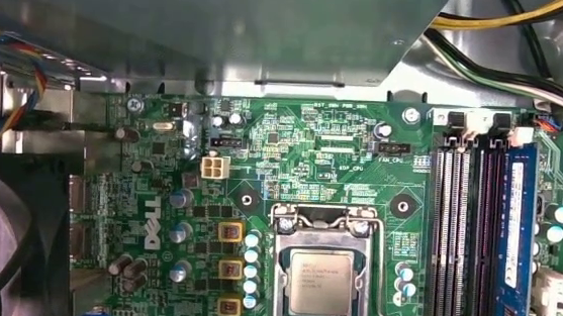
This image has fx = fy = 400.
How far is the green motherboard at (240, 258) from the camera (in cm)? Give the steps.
Physical size ≈ 17.0 cm
Edge pixels: (83, 253), (426, 265)
Size in the image = √((426 − 83)² + (265 − 253)²) = 343 px
Distance from the camera = focal length × physical size / size in the image = 400 × 17.0 / 343 = 19.8 cm
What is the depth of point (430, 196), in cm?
19.3
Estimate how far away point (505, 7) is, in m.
0.198
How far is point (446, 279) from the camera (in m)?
0.189
